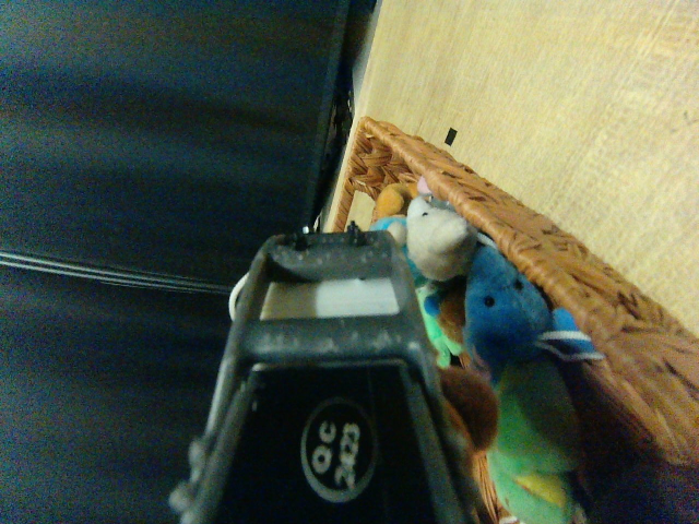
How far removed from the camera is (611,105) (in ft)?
0.445

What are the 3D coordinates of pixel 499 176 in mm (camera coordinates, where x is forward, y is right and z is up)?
(199, 110, 38)

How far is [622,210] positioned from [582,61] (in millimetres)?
74

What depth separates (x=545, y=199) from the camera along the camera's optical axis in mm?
166

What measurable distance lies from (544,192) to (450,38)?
160 mm

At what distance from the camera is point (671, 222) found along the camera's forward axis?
0.374 feet

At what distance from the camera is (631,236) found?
127mm

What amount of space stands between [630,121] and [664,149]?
0.018m

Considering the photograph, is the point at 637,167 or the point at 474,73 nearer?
the point at 637,167

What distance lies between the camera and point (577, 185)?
150mm

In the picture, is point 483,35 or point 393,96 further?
point 393,96

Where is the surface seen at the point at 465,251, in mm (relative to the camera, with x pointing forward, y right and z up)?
(121, 54, -6)

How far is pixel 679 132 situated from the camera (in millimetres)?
111

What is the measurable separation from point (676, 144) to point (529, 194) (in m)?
0.067

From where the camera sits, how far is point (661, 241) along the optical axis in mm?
117

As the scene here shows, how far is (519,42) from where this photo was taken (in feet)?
0.611

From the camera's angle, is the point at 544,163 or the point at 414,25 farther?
the point at 414,25

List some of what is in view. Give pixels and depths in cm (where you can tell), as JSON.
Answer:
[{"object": "pale grey toy", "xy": [442, 235]}, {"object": "blue toy", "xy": [508, 311], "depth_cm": 10.3}, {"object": "basket", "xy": [523, 229]}, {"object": "brown toy", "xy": [470, 404]}, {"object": "green toy", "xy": [535, 436]}]
